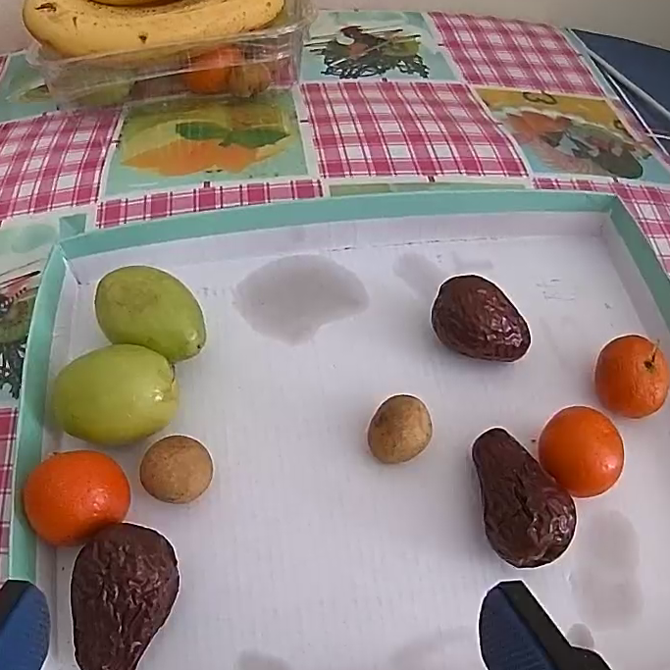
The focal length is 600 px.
### If the robot pushed the dark wrinkled avocado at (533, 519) sideways toward the small brown round fruit at (178, 465), would it push to the left or right, as seen by the camera?
Left

### With x increasing rightward in the image, would sorting the list [the small brown round fruit at (178, 465), the dark wrinkled avocado] by ascending x leave it unchanged?
Yes

